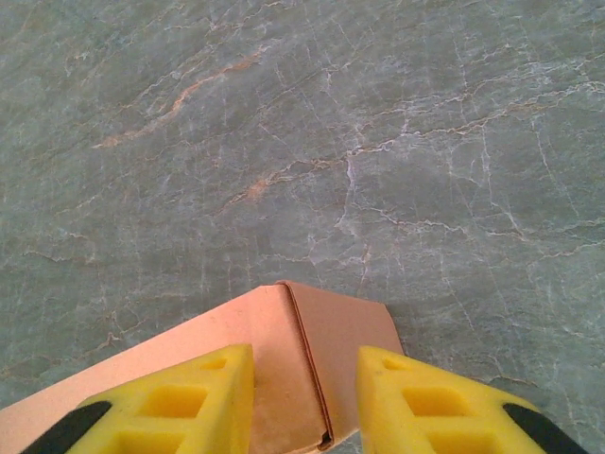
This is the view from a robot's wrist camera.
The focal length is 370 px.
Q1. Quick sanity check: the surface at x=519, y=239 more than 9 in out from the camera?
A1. No.

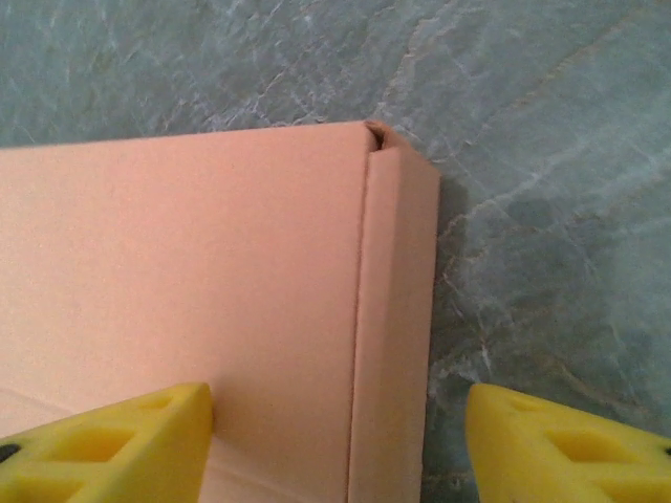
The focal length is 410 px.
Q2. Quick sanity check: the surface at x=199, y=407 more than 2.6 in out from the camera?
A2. Yes.

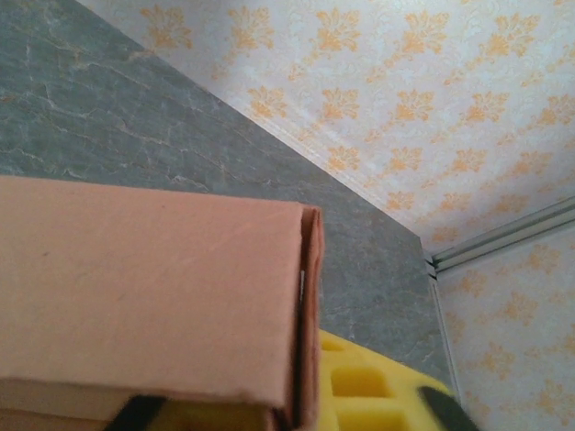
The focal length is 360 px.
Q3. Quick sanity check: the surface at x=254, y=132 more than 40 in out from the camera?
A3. No.

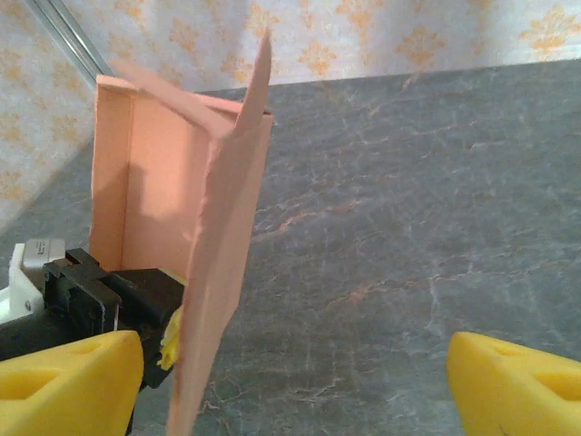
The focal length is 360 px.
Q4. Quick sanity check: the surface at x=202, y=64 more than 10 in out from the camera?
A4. Yes.

